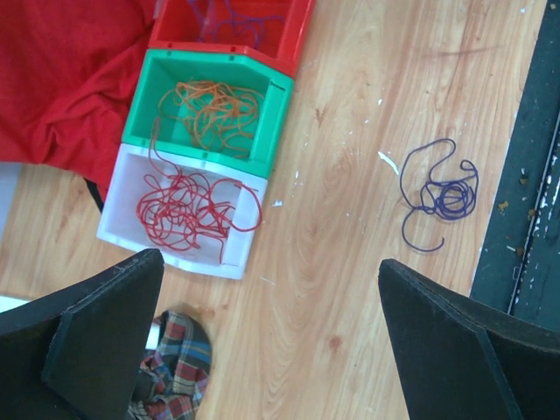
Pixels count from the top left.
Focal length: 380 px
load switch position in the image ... load switch not found
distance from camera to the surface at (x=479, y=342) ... 0.076 m
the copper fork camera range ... not in view
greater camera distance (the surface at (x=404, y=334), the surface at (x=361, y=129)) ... the surface at (x=361, y=129)
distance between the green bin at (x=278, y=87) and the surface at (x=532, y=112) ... 0.263 m
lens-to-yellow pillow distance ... yellow pillow not visible
